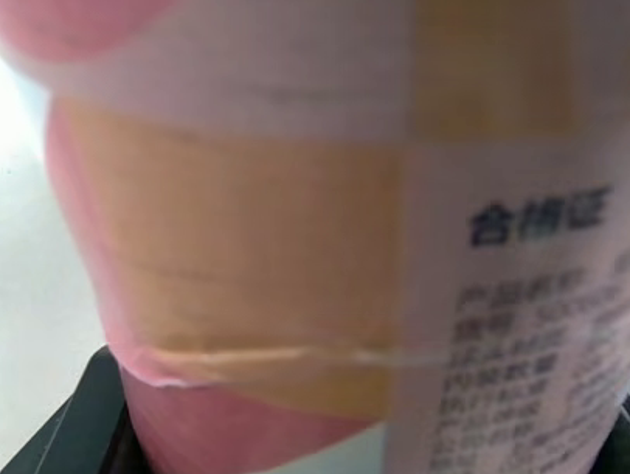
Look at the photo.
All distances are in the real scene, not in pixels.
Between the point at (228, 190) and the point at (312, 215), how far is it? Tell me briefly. 0.7 cm
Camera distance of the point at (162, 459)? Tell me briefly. Somewhere near 6.1 cm.
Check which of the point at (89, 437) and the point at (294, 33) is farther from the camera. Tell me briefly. The point at (89, 437) is deeper.
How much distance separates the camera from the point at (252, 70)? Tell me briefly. About 4.2 cm.
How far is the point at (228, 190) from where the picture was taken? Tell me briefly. It's roughly 4.7 cm from the lens.
